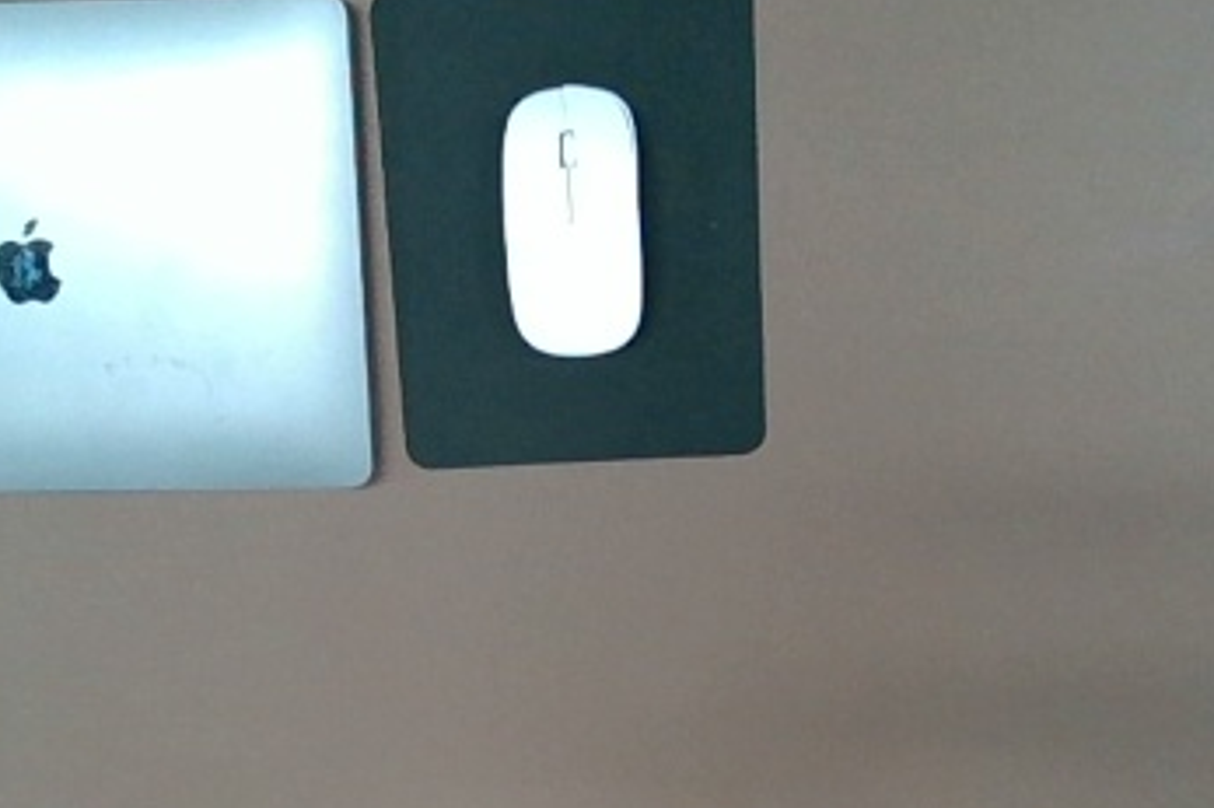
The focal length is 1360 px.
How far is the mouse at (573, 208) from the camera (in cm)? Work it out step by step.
Actual size ≈ 11.2 cm
Opposite edges: (573, 85), (573, 355)
Apparent size = 355 - 85 = 270 px
Depth = focal length * actual size / apparent size = 1360 * 11.2 / 270 = 56.4 cm
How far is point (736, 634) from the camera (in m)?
0.63
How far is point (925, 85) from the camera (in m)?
0.58
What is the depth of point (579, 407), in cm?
61.0
